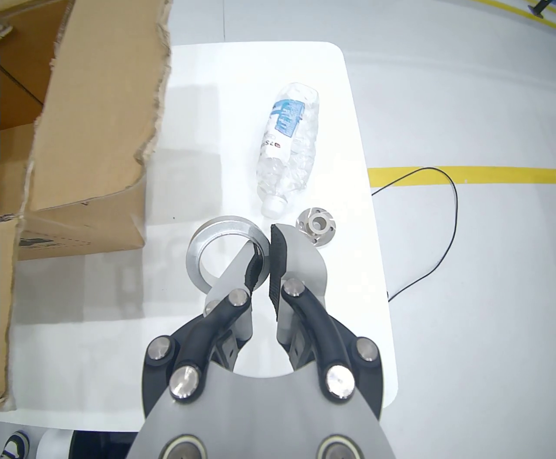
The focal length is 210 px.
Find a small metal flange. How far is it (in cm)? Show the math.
Pixel: (317, 223)
Endpoints: (303, 211), (331, 239)
Span in pixels = √((331 - 303)² + (239 - 211)²) = 40 px
Physical span ≈ 5.6 cm
Distance = focal length × physical span / span in pixels = 210 × 5.6 / 40 = 29.4 cm
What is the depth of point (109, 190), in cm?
11.5
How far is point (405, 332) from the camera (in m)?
0.868
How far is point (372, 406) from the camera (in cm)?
5.7
